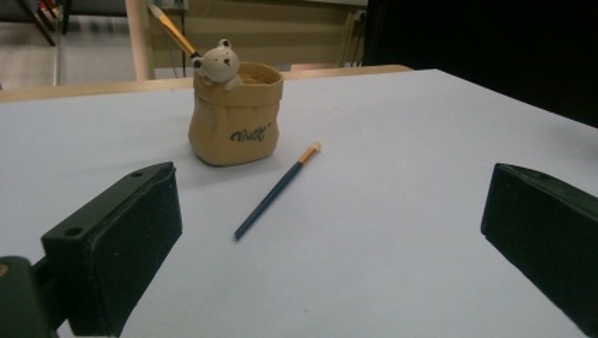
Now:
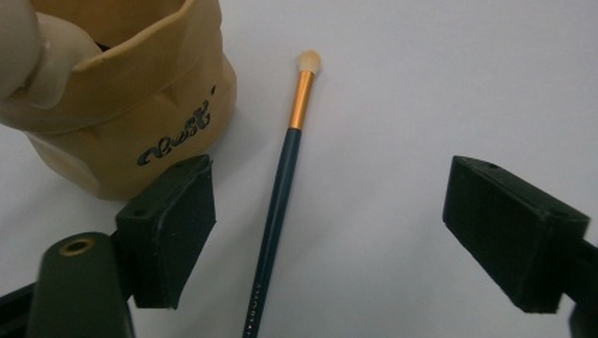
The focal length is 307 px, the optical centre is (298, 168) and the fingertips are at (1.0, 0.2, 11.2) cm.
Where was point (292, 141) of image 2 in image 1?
[296, 167]
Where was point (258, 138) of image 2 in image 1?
[280, 165]
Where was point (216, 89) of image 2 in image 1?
[270, 125]
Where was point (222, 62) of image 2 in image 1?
[276, 118]
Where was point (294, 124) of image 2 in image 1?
[300, 160]
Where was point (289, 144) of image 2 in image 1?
[295, 166]
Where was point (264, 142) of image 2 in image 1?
[282, 167]
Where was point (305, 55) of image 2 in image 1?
[314, 142]
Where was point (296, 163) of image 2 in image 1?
[294, 177]
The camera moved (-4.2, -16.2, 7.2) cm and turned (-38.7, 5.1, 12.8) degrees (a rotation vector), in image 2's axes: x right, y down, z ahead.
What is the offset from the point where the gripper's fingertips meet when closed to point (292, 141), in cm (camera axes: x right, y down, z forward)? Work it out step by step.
Match in image 1: (296, 167)
Lens distortion: small
Without the rotation = (296, 167) rotated by (38.7, -5.1, -12.8) degrees = (234, -74)
Disparity in y = -74 − 141 = -215 px
Pixels from centre = -74 − 168 = -242 px
Depth = (focal length × move down − pixels from centre × move ahead) ÷ disparity = (307 × (-16.2) − (-242) × 7.2) ÷ (-215) = (-4973.4 − (-1742.4)) ÷ (-215) = -3231 ÷ (-215) = 15.0 cm
Right of the camera = (x − centre x) × depth ÷ focal length = (292 − 298) × 15.0 ÷ 307 = -0.3 cm
Down from the camera = (y − centre y) × depth ÷ focal length = (141 − 168) × 15.0 ÷ 307 = -1.3 cm
From the fingertips = (right, down, depth) − fingertips = (-0.3, -1.3, 15.0) − (1.0, 0.2, 11.2) = (-1.3, -1.5, 3.8) cm
If I closed now, would that point be between the fingertips? no
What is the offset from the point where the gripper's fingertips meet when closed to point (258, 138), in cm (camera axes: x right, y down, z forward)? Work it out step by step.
Match in image 1: (280, 165)
Lens distortion: small
Without the rotation = (280, 165) rotated by (38.7, -5.1, -12.8) degrees = (213, -72)
Disparity in y = -72 − 138 = -210 px
Pixels from centre = -72 − 168 = -240 px
Depth = (focal length × move down − pixels from centre × move ahead) ÷ disparity = (307 × (-16.2) − (-240) × 7.2) ÷ (-210) = (-4973.4 − (-1728)) ÷ (-210) = -3245.4 ÷ (-210) = 15.5 cm
Right of the camera = (x − centre x) × depth ÷ focal length = (258 − 298) × 15.5 ÷ 307 = -2.0 cm
Down from the camera = (y − centre y) × depth ÷ focal length = (138 − 168) × 15.5 ÷ 307 = -1.5 cm
From the fingertips = (right, down, depth) − fingertips = (-2.0, -1.5, 15.5) − (1.0, 0.2, 11.2) = (-3.0, -1.7, 4.3) cm
If I closed now, would that point be between the fingertips? no
